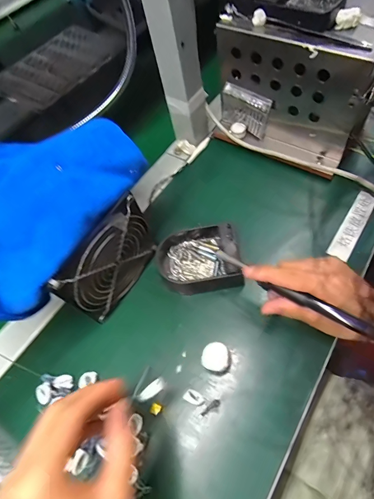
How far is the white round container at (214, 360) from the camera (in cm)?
33.8
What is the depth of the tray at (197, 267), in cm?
40.7
